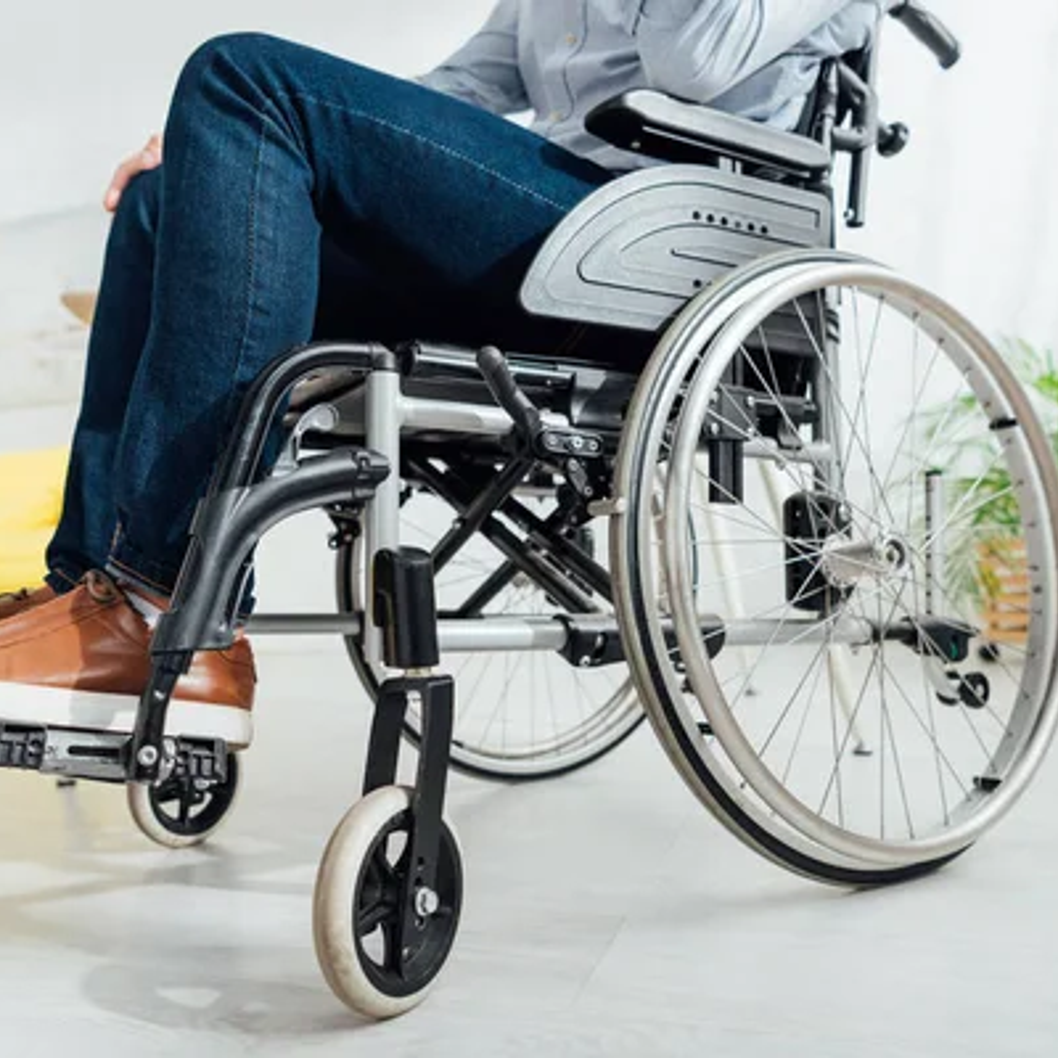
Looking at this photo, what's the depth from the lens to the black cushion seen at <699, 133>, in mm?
Maybe 1447 millimetres.
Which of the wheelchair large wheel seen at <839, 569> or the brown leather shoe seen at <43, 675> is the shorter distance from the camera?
The brown leather shoe is nearer the lens.
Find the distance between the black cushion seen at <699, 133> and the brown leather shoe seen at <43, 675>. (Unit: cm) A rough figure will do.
About 69 centimetres, straight-line.
